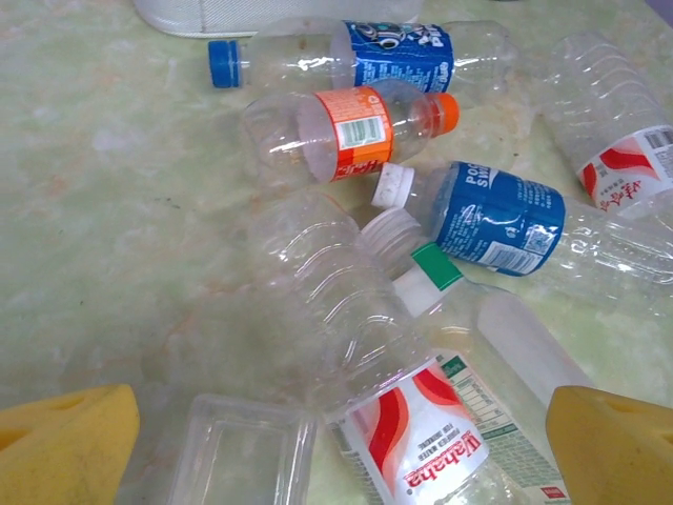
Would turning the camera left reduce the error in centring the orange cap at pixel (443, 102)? no
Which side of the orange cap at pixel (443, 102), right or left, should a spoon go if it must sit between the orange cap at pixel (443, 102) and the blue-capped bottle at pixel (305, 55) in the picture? left
